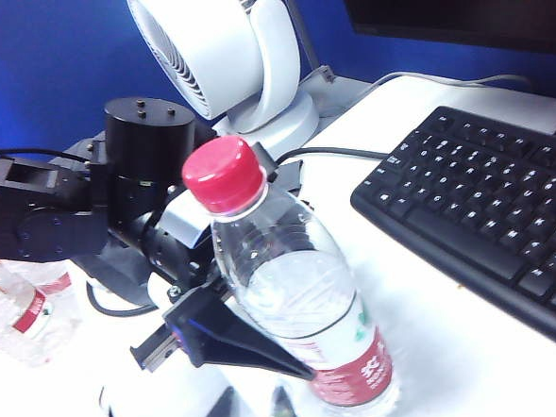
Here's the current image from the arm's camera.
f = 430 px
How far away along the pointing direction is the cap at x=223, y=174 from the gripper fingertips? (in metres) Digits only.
0.089
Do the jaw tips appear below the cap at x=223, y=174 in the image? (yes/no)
Yes.
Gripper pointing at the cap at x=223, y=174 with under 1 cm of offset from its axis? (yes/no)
No.
